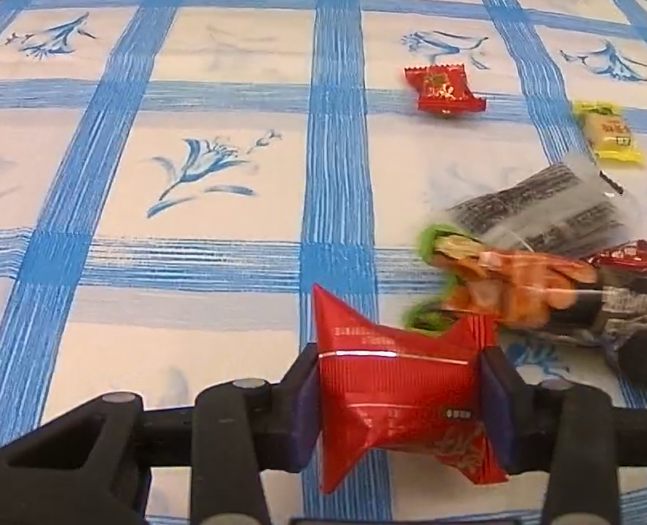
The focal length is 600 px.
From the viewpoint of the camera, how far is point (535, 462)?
9.6cm

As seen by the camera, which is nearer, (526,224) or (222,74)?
(526,224)

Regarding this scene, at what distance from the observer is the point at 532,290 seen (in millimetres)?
185

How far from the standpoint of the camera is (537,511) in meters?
0.167

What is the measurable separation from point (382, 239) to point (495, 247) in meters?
0.047

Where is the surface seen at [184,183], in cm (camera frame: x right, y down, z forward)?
(-6.1, -3.3, 25.5)

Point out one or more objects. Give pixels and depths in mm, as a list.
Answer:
- red packet (398,396): 133 mm

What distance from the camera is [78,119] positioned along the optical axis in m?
0.280

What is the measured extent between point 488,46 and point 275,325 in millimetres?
228

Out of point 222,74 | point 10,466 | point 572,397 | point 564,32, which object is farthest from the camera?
point 564,32

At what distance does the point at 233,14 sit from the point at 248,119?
0.362ft

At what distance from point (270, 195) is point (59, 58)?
17.3 centimetres

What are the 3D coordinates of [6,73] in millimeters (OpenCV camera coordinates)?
(-189, -104, 303)

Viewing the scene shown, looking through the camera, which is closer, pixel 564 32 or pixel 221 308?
pixel 221 308

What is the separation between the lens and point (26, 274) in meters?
0.219

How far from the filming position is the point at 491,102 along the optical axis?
30.2 centimetres

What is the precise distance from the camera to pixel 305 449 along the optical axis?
10.7 centimetres

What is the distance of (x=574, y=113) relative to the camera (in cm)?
29.2
